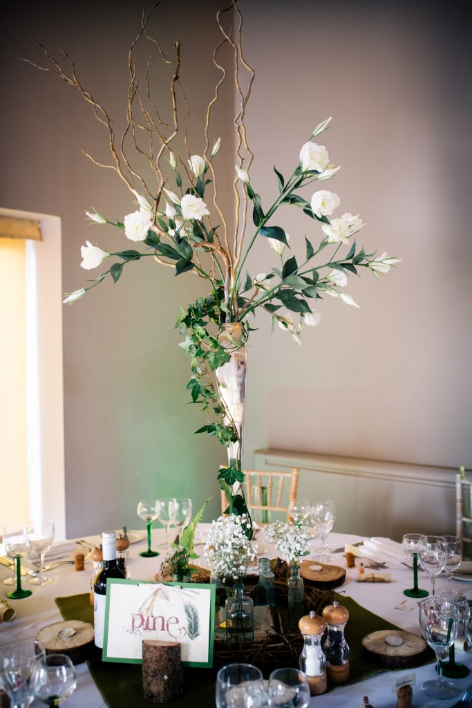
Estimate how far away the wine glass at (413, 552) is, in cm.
179.3
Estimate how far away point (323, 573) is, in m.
1.807
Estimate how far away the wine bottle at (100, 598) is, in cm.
134.9
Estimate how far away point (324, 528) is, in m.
2.004
